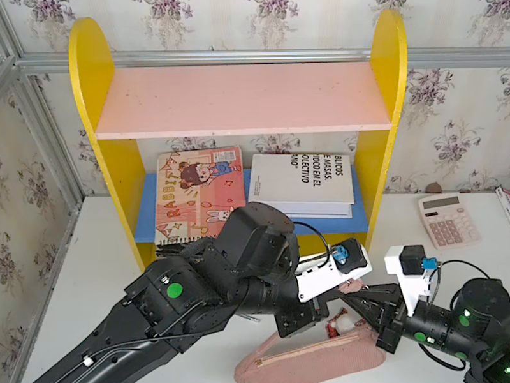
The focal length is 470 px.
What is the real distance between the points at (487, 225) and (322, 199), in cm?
47.4
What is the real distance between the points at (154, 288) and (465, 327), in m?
0.378
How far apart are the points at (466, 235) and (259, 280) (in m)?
0.776
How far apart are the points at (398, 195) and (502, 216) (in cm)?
26.4
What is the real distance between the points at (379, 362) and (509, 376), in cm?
26.9
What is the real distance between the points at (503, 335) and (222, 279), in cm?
34.0
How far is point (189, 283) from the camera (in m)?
0.443
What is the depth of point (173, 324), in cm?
41.7
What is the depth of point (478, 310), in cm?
54.8
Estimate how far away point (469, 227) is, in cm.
114.6
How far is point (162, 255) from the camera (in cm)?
107.2
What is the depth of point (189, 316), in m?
0.425
